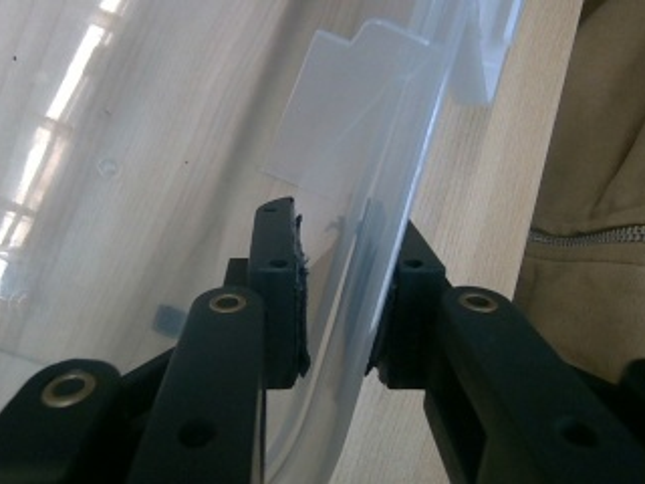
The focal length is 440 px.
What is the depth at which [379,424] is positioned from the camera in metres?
0.170

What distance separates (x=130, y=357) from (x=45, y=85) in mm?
104

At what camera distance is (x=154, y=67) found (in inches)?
6.44

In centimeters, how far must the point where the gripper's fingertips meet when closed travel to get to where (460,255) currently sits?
10.0

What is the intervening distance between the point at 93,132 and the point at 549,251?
0.641 ft

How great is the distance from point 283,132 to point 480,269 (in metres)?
0.100

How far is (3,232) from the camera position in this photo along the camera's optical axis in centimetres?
14.5

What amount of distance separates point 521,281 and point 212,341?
0.585 feet

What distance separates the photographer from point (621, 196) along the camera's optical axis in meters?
0.183

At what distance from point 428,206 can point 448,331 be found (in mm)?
124

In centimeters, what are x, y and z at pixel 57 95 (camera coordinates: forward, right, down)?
(15.4, -9.8, -5.4)

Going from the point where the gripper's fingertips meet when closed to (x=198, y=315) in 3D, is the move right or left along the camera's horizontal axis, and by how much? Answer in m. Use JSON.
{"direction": "left", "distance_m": 0.017}

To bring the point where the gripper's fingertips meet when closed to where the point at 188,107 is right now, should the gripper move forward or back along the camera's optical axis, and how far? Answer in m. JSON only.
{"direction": "forward", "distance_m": 0.057}

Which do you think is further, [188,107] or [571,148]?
[571,148]

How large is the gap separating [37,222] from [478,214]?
0.568 feet

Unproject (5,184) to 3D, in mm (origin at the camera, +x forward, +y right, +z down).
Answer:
(147, -112, -20)

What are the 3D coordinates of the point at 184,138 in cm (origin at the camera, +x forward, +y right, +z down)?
(16.3, -5.3, -4.0)

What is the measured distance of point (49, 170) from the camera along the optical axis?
0.494 feet

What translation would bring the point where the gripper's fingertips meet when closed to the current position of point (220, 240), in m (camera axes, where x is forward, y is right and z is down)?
(0.054, -0.036, 0.004)

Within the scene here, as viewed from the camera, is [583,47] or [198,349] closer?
[198,349]

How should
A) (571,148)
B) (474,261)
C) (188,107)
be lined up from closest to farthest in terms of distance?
(188,107) < (474,261) < (571,148)

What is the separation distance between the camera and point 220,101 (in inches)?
6.62

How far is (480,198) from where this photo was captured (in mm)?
193

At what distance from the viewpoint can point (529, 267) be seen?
20.4 centimetres

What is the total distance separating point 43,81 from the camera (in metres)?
0.153

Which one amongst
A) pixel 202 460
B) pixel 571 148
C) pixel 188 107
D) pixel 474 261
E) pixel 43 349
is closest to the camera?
pixel 202 460

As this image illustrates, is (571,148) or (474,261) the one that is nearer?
(474,261)
